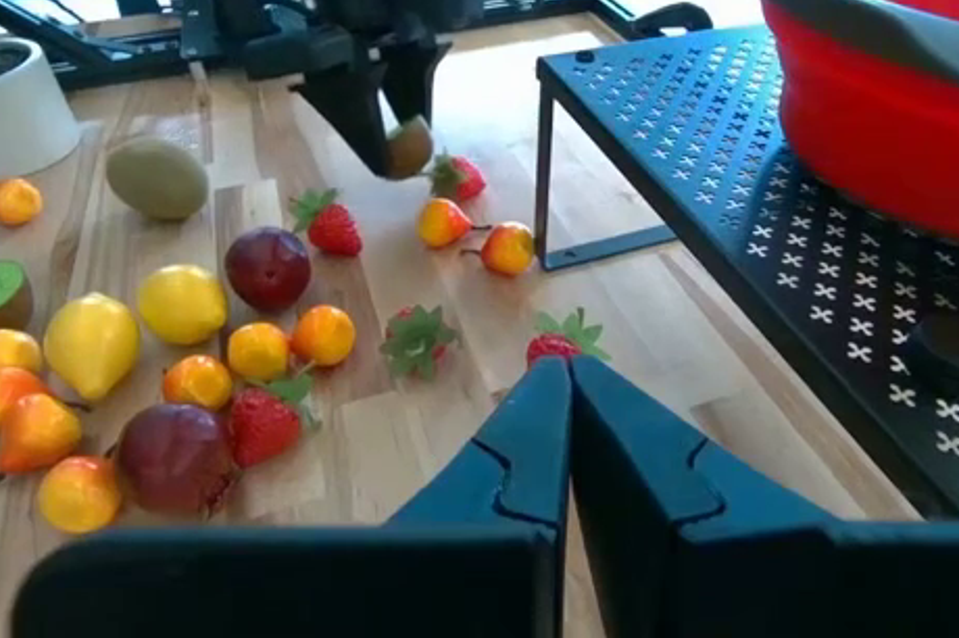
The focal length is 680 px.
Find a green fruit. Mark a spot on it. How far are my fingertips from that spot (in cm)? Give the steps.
Where the fingertips would meet: at (578, 379), depth ≈ 10.9 cm
Green fruit: at (153, 169), depth ≈ 44.6 cm
Ahead = object depth − fingertip depth = 44.6 − 10.9 = 33.7 cm
Right of the fingertips ≈ -24.9 cm
Down from the fingertips ≈ -8.1 cm
Straight-line distance = √(ahead² + right² + down²) = √(33.7² + (-24.9)² + (-8.1)²) = 42.7 cm
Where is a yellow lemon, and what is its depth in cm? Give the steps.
Position in the image: (180, 295)
Edges: (138, 305), (226, 305)
Apparent span = 226 − 138 = 88 px
True span ≈ 4.5 cm
Distance = focal length × true span ÷ apparent span = 680 × 4.5 ÷ 88 = 34.8 cm
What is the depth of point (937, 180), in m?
0.20
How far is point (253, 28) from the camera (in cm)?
65.4
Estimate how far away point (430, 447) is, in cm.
32.3
